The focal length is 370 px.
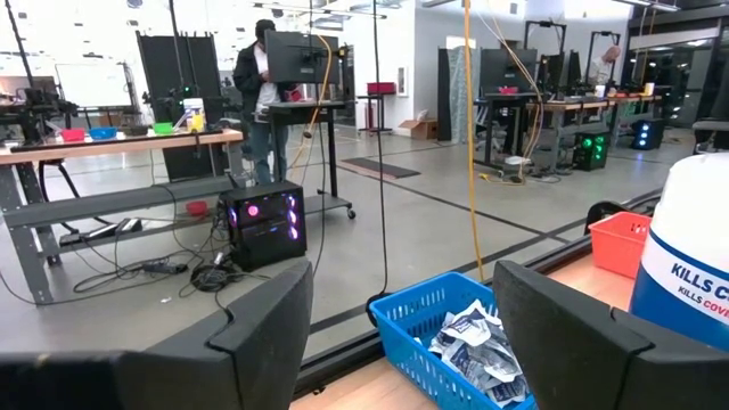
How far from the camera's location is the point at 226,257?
2.00 meters

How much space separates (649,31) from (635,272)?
499.5cm

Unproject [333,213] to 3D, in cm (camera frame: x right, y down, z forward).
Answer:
(-24.1, 3.5, 260.9)

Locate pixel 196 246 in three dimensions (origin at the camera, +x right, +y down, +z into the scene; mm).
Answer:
(-1010, 225, 2170)

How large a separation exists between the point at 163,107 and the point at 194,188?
0.91 meters

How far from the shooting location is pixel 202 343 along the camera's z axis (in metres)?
0.06

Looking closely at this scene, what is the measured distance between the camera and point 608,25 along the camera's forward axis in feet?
13.39

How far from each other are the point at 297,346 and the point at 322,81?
7.662ft

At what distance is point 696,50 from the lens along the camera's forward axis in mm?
3886

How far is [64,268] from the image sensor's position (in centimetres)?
194.9

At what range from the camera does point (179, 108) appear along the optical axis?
2.24m

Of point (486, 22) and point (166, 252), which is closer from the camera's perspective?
point (166, 252)

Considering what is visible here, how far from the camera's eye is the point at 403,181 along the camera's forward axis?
128.45 inches

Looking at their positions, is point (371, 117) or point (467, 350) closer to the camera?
point (467, 350)

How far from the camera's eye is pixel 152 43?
8.488ft

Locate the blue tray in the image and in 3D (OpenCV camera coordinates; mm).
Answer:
[424,367], at (43, 121, 280)

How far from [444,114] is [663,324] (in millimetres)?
4747

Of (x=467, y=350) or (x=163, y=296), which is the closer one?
(x=467, y=350)
